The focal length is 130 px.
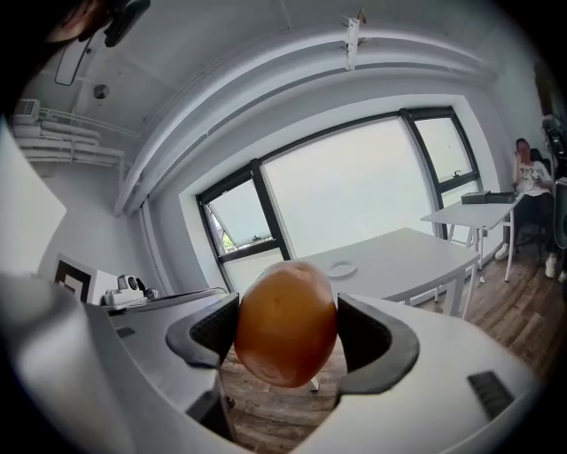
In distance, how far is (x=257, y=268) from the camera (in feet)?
4.894

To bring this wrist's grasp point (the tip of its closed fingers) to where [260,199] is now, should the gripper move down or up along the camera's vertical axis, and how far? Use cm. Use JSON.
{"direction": "up", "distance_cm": 30.7}

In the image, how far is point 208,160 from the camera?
1108mm

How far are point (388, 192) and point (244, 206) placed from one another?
1517 mm

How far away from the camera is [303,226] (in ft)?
4.292

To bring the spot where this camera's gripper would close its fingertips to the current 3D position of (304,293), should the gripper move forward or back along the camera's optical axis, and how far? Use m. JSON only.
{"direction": "back", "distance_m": 0.021}

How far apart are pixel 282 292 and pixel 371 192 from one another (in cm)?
133.7

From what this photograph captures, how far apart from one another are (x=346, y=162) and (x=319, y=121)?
0.443m

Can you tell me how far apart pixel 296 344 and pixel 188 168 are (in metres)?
1.682

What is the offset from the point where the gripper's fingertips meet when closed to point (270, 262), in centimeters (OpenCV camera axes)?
(-15.2, 34.7, 132.4)

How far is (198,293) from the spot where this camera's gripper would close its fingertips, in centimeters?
8.5

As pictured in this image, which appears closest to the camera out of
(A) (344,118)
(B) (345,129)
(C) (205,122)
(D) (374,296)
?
(D) (374,296)

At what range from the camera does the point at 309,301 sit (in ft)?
0.274

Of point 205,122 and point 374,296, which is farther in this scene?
point 205,122

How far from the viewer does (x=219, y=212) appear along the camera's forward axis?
1647mm

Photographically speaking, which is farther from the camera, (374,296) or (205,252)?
(205,252)

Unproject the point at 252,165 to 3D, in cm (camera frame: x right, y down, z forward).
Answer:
(-32.7, -61.1, 126.8)

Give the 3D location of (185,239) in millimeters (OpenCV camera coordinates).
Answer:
(-1134, 162, 1313)

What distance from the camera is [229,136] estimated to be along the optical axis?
1.025 m

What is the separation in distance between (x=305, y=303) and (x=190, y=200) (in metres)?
1.800

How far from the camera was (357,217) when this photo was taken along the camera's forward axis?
116.2cm

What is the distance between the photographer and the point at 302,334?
0.072 meters

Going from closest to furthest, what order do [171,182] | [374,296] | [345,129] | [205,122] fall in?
[374,296], [205,122], [345,129], [171,182]

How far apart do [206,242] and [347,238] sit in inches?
62.32

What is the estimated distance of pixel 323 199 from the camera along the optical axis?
1.223 metres

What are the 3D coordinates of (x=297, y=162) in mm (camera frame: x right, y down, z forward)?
(119, -619, 1241)

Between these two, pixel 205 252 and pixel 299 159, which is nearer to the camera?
pixel 299 159
